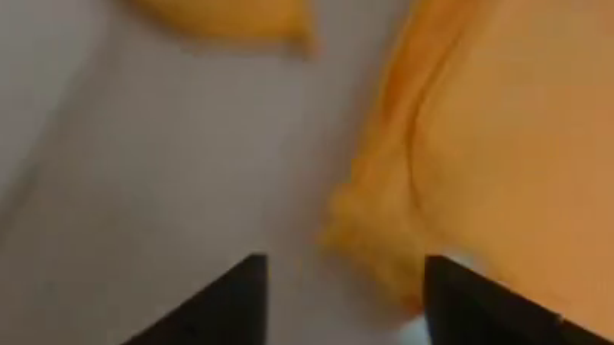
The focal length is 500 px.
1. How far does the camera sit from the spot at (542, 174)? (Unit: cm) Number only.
16.0
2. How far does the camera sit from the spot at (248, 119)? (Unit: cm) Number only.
12.2
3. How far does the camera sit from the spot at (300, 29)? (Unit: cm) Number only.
12.8
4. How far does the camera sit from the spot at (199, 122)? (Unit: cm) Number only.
11.6
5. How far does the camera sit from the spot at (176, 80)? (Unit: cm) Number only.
11.5
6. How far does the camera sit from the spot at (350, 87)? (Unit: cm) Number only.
13.4
